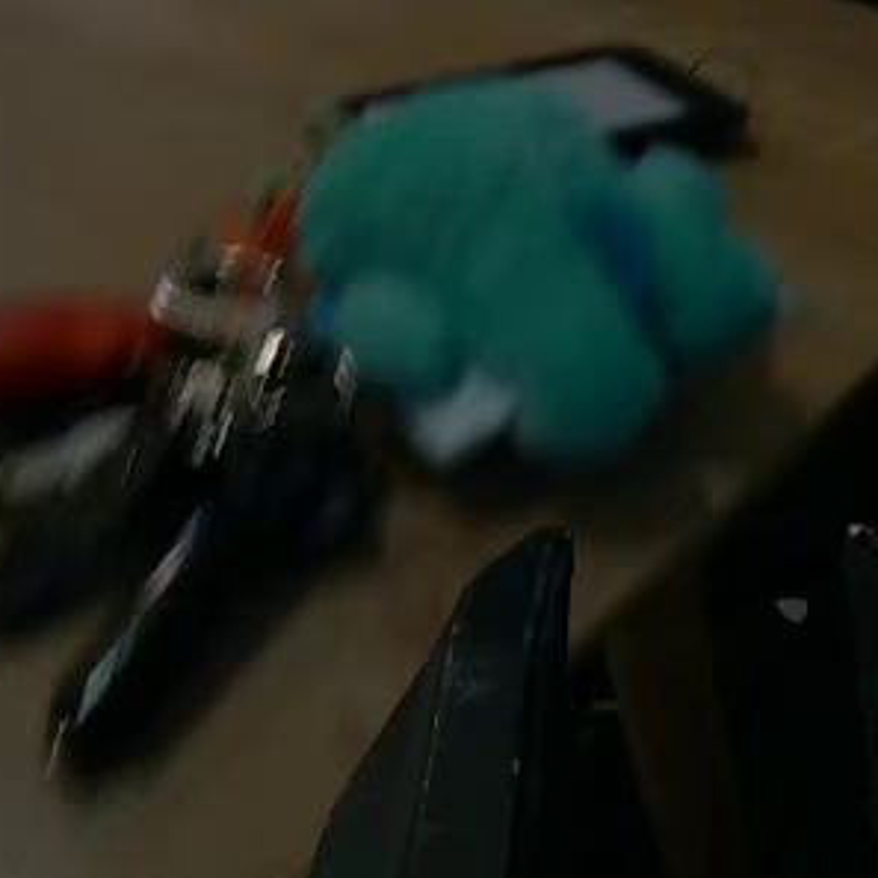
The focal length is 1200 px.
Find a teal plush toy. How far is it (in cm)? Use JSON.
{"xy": [483, 246], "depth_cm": 22.3}
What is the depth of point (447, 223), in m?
0.23
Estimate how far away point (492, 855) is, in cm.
6.9
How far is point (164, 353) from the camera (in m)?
0.23
